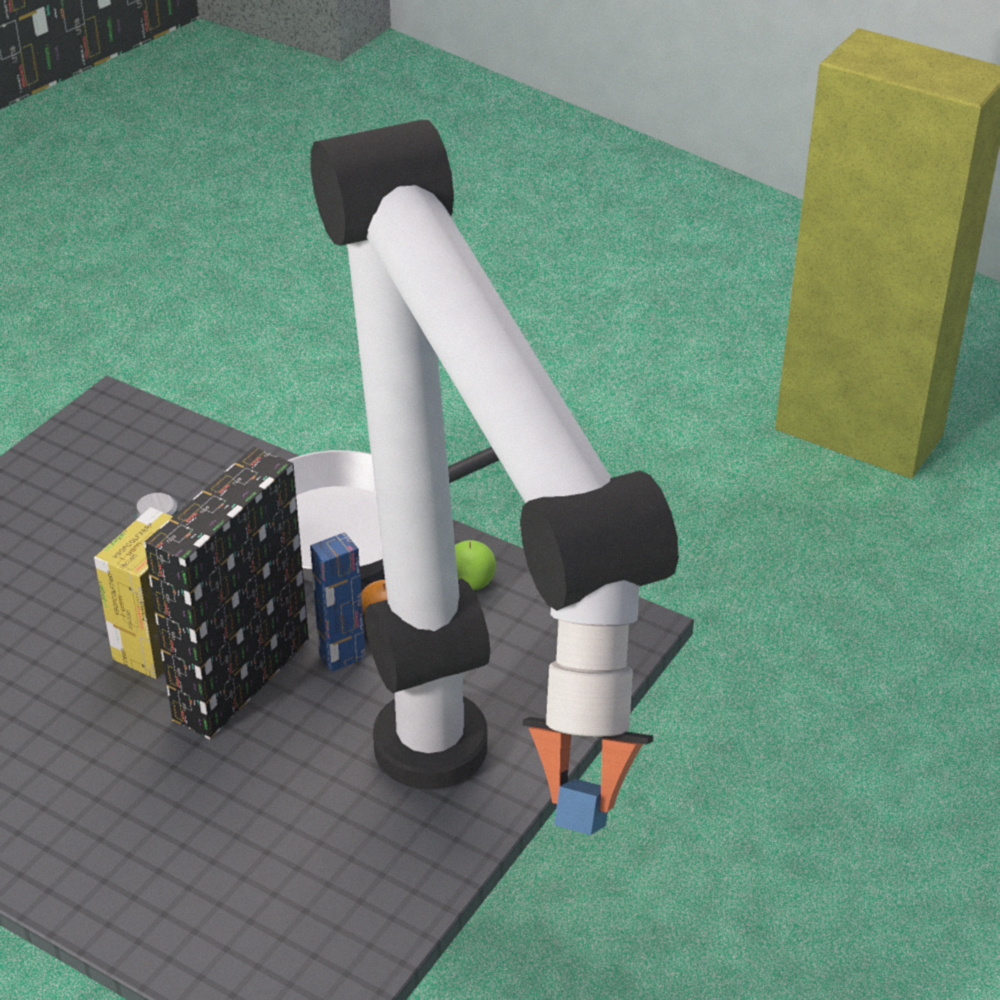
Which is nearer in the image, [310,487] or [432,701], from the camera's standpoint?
[432,701]

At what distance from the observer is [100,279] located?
424.7cm

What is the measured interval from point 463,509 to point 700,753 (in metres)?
0.745

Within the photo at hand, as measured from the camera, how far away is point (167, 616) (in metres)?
2.124

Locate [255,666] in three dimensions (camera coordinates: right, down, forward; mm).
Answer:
(-291, 198, 2257)

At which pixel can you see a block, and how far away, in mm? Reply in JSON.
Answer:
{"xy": [580, 807], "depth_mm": 1705}

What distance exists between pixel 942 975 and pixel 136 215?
260.8 centimetres

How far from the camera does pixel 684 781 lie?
10.250ft

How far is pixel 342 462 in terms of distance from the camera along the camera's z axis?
256.7 centimetres

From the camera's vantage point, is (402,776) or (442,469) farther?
(402,776)

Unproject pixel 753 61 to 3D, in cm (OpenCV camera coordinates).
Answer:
(58.8, -101.8, 440.6)

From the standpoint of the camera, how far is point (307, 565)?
96.51 inches

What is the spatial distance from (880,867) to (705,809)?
0.291 meters

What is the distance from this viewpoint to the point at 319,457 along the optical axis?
2563 millimetres

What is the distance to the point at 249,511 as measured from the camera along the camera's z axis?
212.2 cm

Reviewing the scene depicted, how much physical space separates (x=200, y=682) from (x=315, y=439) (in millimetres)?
1679

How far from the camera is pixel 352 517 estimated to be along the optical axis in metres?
2.524

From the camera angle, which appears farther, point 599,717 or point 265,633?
point 265,633
